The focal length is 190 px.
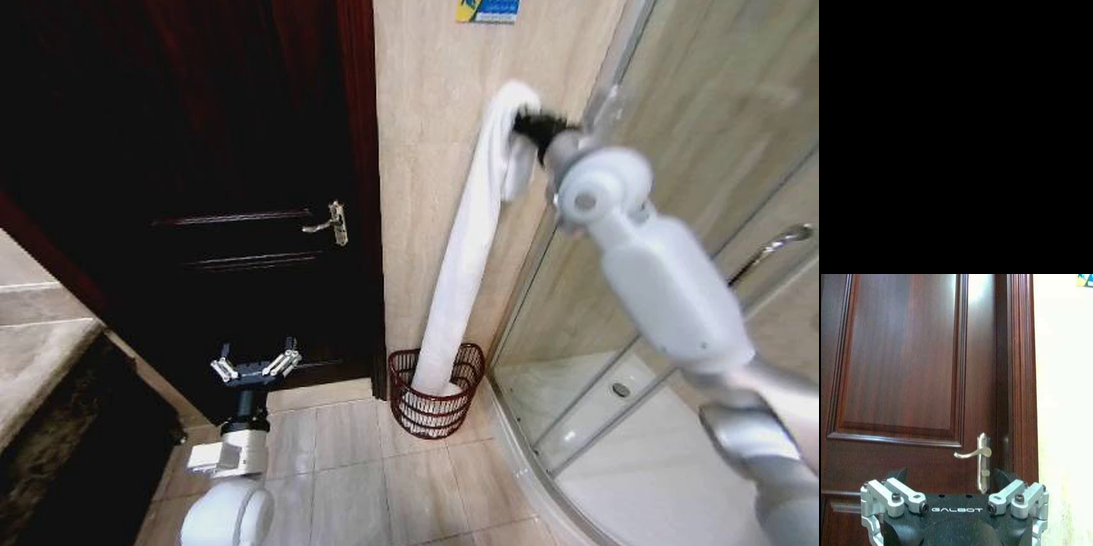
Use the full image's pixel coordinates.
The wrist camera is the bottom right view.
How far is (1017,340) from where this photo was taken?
0.576 m

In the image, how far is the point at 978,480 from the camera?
1.968ft

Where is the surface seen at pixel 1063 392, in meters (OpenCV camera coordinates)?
(0.318, -0.039, 0.580)

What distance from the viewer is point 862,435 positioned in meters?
0.575

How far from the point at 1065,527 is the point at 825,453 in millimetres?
722

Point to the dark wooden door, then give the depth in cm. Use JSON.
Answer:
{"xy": [906, 388], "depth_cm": 61.8}

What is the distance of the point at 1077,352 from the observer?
60.6 centimetres

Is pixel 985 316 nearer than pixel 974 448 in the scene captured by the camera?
No

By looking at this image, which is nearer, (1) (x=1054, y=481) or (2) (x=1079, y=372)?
(1) (x=1054, y=481)

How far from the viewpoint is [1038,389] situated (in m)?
0.572

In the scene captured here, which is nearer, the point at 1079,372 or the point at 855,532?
the point at 855,532

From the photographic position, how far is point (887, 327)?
0.640 meters

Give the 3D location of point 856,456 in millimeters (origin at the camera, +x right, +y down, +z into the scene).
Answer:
(-321, 112, 563)

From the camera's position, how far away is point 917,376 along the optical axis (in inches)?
24.75

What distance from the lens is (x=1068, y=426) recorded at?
56.7cm

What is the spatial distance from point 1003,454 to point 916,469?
0.905ft

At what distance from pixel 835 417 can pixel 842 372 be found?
0.380 ft

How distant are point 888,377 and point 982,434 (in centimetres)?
34.9
